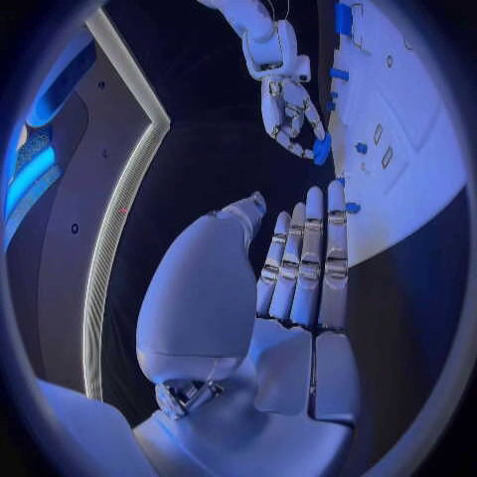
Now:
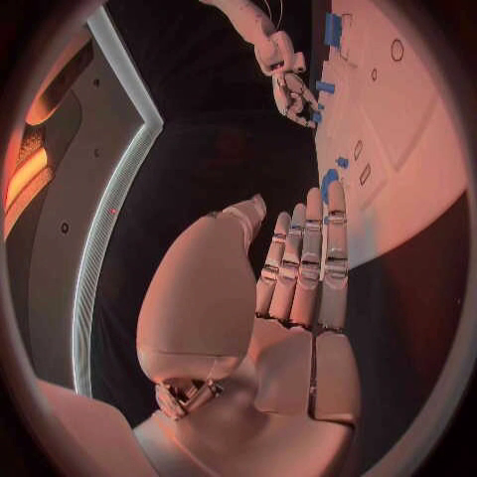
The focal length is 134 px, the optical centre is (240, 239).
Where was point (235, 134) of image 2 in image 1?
[243, 130]
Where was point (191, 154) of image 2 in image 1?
[199, 151]
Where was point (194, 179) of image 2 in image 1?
[203, 176]
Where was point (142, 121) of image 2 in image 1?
[149, 121]
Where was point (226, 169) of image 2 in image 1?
[236, 164]
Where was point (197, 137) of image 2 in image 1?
[205, 134]
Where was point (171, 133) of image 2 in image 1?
[178, 132]
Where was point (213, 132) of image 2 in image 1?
[221, 129]
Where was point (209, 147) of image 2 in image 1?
[217, 144]
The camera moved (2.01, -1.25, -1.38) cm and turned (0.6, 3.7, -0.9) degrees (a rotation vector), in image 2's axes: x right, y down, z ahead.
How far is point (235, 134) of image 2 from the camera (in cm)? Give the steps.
Match in image 1: (243, 130)
Lens distortion: too large to triangulate
Depth: about 96.9 cm
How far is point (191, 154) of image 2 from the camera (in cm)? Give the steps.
Match in image 1: (199, 151)
Lens distortion: too large to triangulate
Depth: about 104.1 cm
